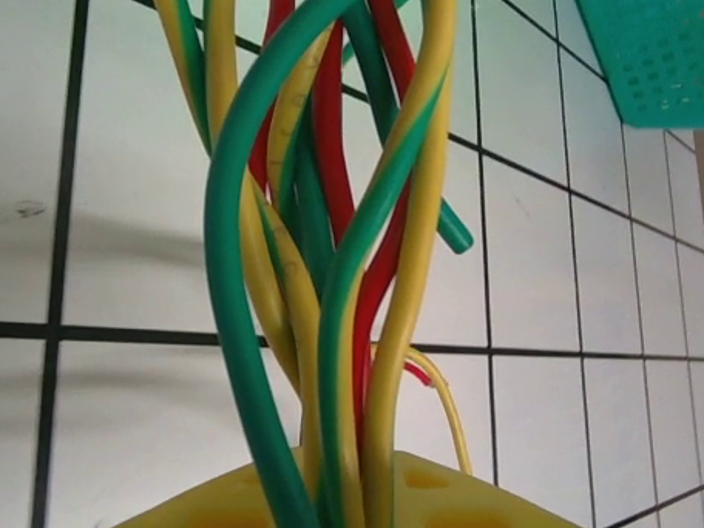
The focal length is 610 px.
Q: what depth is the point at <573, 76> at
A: 40.8 centimetres
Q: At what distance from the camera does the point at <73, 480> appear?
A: 14.8 centimetres
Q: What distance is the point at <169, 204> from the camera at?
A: 17.7 centimetres
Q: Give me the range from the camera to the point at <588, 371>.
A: 36.5 centimetres
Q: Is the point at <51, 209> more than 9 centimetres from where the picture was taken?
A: yep
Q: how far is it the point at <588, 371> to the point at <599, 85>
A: 20.8 centimetres
